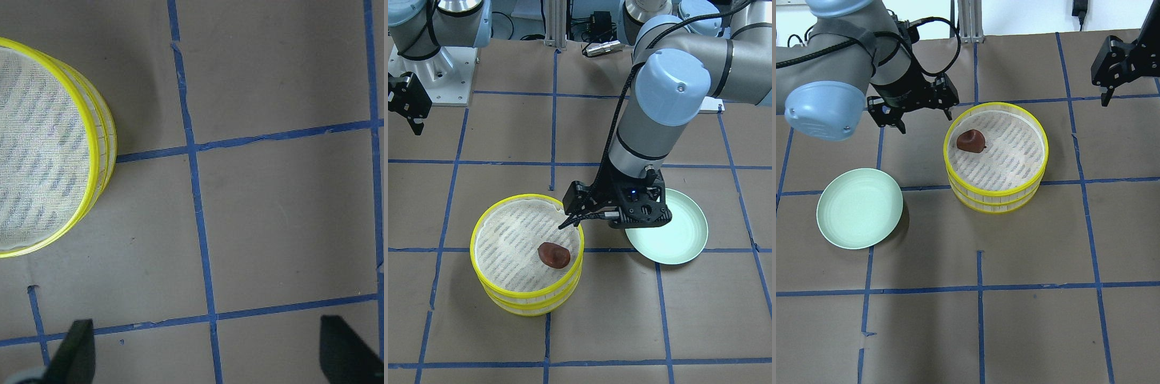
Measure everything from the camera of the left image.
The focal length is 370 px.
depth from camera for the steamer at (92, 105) 384 mm, roughly.
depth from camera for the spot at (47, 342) 523 mm, roughly.
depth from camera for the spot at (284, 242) 508 mm, roughly.
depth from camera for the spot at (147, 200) 492 mm, roughly.
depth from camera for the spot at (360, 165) 493 mm, roughly.
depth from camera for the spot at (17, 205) 399 mm, roughly.
